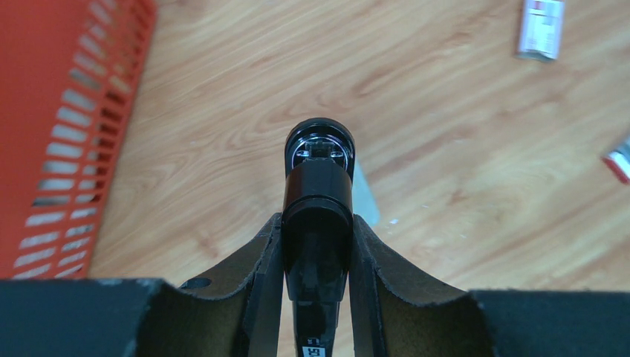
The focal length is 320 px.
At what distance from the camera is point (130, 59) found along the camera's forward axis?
331 millimetres

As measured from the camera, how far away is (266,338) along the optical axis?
8.2 centimetres

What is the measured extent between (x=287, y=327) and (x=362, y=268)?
0.982 feet

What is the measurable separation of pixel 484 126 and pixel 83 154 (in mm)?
413

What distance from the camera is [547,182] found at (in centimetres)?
35.9

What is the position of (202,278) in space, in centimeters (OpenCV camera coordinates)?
(-2.8, 2.3, 7.5)

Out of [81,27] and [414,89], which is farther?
[414,89]

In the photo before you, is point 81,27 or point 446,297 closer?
point 446,297

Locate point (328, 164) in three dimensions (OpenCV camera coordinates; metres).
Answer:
(0.003, -0.007, 0.131)

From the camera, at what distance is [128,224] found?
359mm

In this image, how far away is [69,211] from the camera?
0.967ft

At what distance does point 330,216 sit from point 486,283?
31.6 cm

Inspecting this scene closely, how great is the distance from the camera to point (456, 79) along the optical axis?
1.197 ft

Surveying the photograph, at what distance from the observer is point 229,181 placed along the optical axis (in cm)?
36.1

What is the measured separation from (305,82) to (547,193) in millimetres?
301

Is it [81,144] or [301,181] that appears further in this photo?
[81,144]

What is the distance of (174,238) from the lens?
14.09 inches

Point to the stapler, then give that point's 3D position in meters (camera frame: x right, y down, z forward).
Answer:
(318, 175), at (-0.001, -0.002, 0.125)
